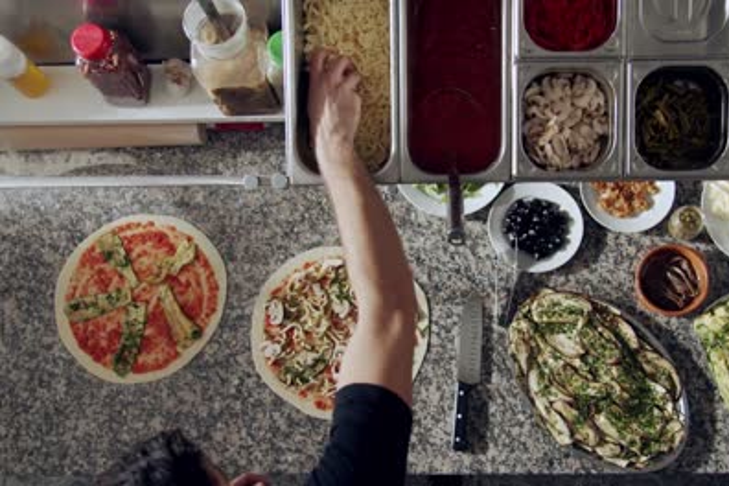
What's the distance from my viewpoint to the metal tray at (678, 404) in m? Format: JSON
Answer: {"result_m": 2.40}
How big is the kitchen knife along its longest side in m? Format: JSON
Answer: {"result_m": 0.29}
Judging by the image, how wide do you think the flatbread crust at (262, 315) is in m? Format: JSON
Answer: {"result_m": 0.34}
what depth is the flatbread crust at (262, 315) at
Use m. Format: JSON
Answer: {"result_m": 2.46}
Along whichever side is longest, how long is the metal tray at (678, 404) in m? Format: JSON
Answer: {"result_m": 0.40}
